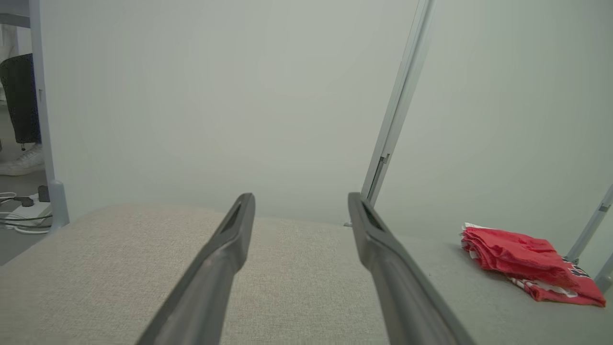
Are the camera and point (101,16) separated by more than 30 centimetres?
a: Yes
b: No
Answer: a
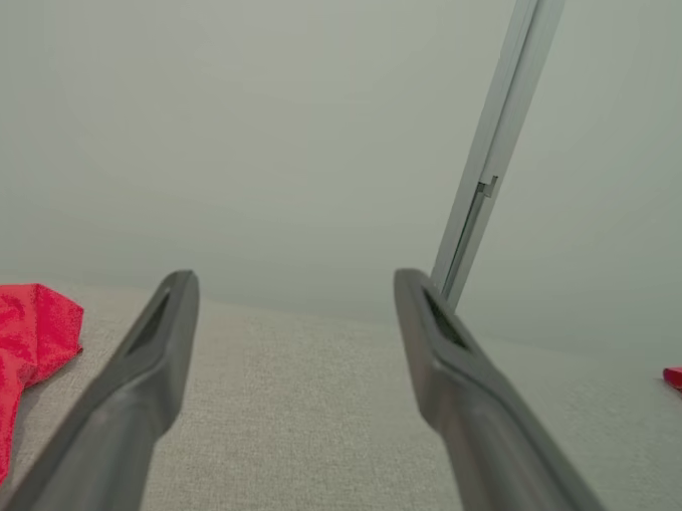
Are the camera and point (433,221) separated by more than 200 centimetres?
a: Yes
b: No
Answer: b
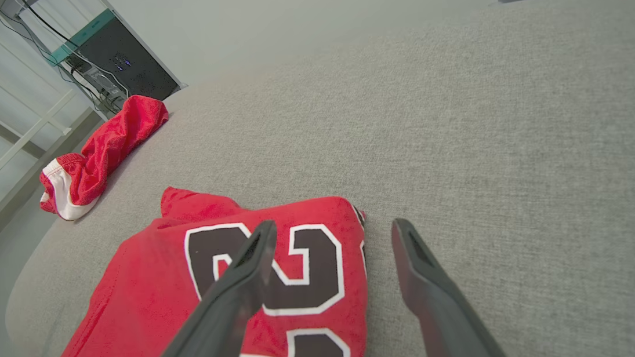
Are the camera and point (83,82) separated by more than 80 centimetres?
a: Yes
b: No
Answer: a
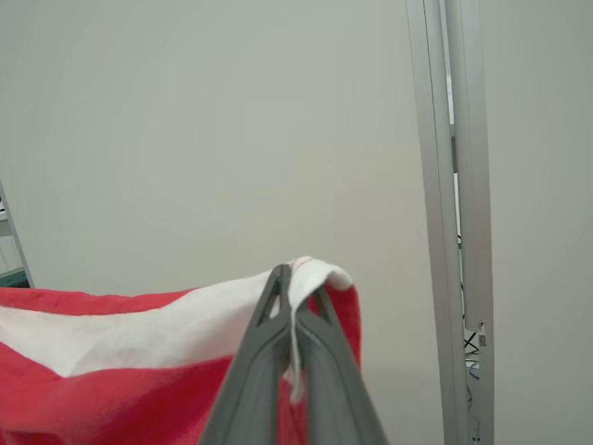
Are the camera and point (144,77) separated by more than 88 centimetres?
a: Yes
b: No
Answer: b
